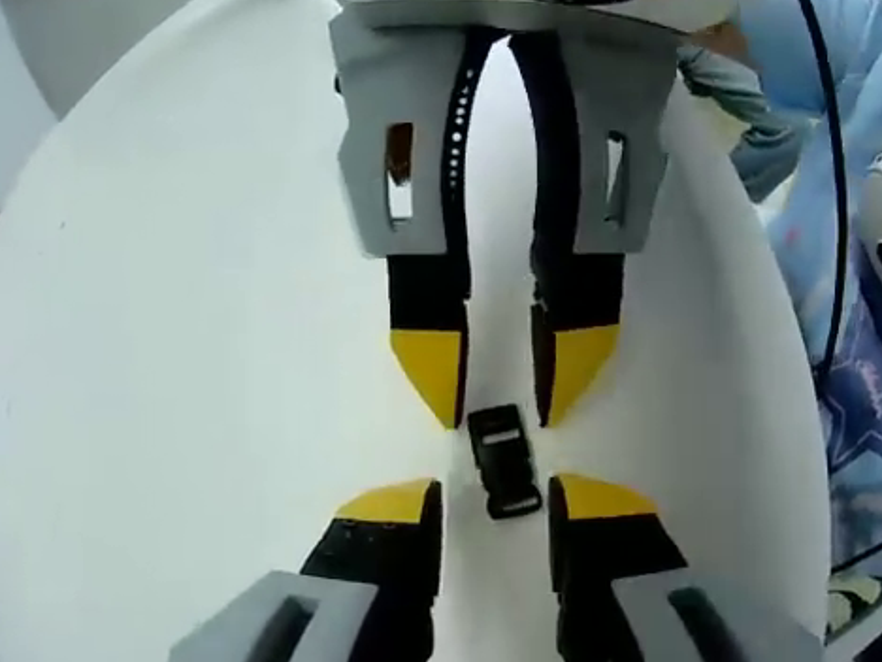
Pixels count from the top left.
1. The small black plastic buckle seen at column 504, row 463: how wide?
2.0 cm.
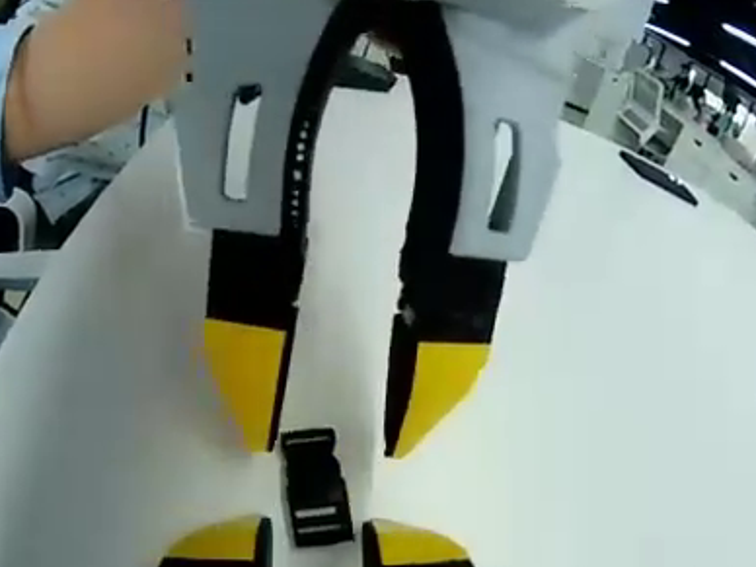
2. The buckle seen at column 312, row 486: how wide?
1.9 cm.
